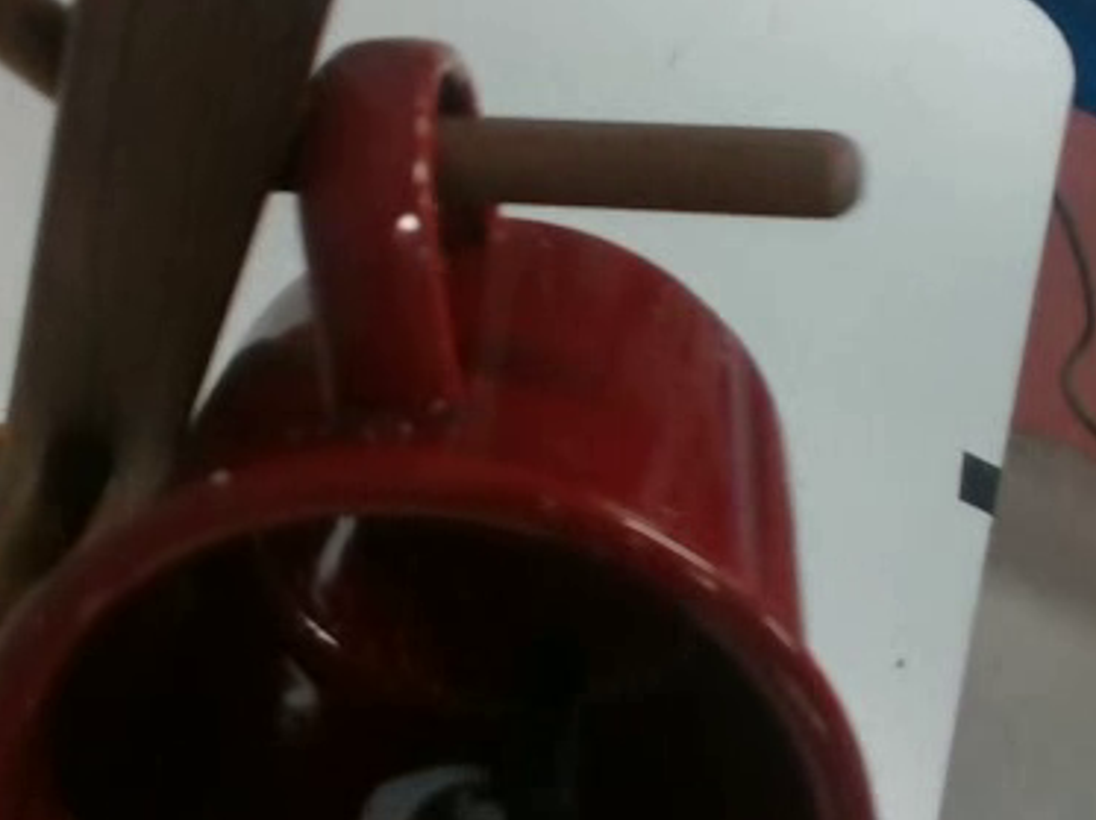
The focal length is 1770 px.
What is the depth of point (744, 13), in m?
0.613
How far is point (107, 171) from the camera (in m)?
0.194
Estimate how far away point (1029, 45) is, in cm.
66.2
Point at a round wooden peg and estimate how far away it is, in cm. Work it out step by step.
Pixel: (674, 168)
Edge pixels: (437, 159), (863, 177)
Size in the image = sqrt((863 - 437)**2 + (177 - 159)**2) = 426 px
True size ~ 4.6 cm
Distance from the camera = focal length * true size / size in the image = 1770 * 4.6 / 426 = 19.1 cm
